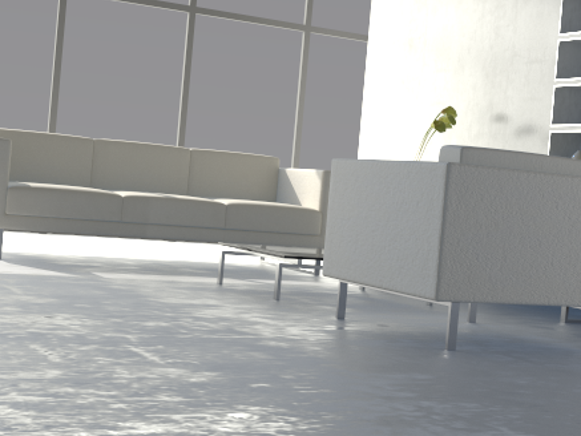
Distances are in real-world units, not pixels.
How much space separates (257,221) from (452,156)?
108 inches

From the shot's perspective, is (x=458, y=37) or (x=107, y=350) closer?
(x=107, y=350)

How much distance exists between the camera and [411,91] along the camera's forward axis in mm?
7808

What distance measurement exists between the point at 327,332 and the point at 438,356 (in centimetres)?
51

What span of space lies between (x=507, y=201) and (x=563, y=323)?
134 cm

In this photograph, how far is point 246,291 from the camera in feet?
17.1

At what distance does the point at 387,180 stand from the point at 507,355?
0.73 m

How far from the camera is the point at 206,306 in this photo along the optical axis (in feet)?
14.7

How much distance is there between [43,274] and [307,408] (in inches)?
116

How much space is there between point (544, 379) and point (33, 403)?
1480 mm

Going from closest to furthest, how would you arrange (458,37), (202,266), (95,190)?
(95,190)
(202,266)
(458,37)

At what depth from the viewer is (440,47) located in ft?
24.6

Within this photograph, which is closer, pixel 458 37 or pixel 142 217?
pixel 142 217

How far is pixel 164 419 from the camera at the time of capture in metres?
2.31

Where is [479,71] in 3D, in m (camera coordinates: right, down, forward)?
(1.15, -0.89, 7.10)

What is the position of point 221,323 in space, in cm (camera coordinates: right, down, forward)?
(-23, 35, 395)

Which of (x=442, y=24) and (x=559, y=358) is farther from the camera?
(x=442, y=24)

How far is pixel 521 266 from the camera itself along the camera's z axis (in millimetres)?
3794

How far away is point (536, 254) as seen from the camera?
12.5 feet

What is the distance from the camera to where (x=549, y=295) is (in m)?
3.85

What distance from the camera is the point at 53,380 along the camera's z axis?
104 inches

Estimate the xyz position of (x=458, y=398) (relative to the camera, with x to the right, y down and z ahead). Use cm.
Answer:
(40, 43, 281)

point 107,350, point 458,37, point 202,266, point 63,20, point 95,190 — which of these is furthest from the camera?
point 63,20
